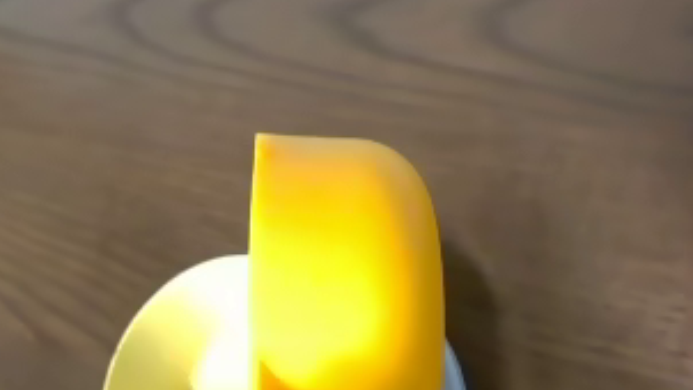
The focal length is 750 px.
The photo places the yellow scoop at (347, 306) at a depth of 0.115 m.
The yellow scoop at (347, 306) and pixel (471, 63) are 0.316 m apart.
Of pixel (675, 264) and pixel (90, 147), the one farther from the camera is pixel (90, 147).
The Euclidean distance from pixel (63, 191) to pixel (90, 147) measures 0.036 m.
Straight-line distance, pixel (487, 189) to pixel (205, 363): 0.160 m.
